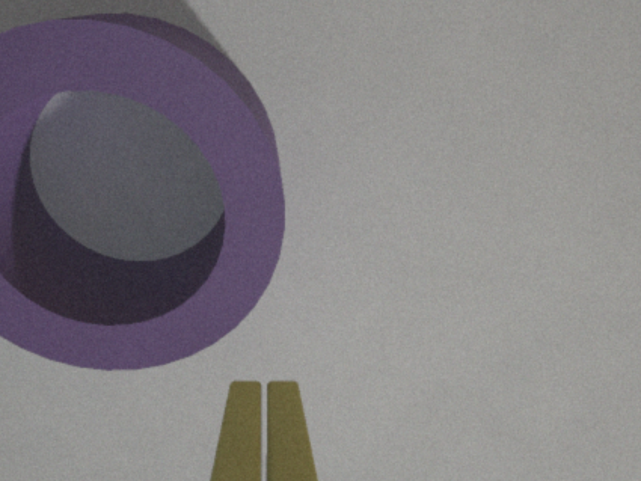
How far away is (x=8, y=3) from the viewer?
0.584ft

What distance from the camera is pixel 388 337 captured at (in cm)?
24.9

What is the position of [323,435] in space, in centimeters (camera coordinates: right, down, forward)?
(0.1, 9.4, 26.9)

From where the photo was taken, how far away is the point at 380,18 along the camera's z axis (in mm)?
194

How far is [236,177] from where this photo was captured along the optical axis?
0.16 meters

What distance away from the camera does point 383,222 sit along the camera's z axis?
0.741ft

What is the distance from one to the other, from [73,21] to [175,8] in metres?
0.05

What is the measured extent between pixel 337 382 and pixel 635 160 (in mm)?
153

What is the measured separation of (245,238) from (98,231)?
3.09 inches

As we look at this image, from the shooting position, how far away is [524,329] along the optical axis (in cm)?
25.5

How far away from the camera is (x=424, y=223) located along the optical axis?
0.23 m

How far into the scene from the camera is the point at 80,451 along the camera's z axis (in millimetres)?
259

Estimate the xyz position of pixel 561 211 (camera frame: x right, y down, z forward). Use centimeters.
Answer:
(9.7, -1.2, 23.2)

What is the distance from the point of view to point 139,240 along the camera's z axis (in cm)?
21.8

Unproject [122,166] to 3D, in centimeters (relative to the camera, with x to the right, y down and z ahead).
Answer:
(-7.5, -2.8, 20.5)

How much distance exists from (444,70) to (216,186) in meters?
0.09
